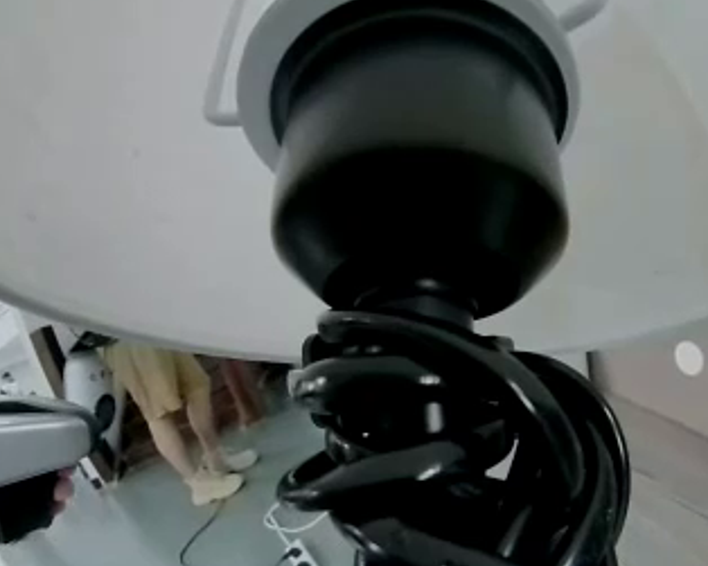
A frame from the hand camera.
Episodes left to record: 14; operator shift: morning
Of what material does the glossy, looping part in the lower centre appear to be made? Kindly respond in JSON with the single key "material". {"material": "plastic or rubber"}
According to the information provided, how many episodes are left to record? 14 episodes
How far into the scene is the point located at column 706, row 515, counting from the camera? Approx. 6.9 inches
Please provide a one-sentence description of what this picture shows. The picture shows a wide-angle indoor view dominated by a broad pale surface and a black rounded fixture with glossy black coils below it, while a person's legs are visible in the background on the left.
